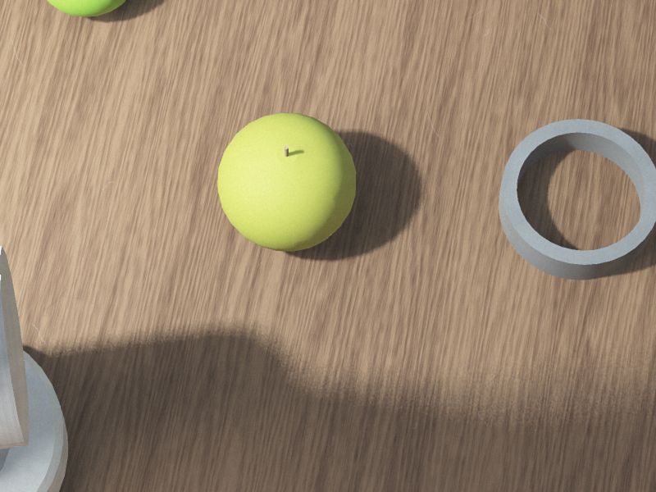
[request] Is pixel x=75, y=359 out past 0.9 metres from the camera?
[reply] yes
[request] Is pixel x=68, y=40 out past 1.9 metres from the camera?
[reply] no
[request] Is pixel x=49, y=84 out past 2.5 metres from the camera?
[reply] no
[request] Is pixel x=561, y=143 out past 0.82 metres from the camera?
[reply] yes
[request] Is pixel x=276, y=133 out past 0.99 metres from the camera?
[reply] yes
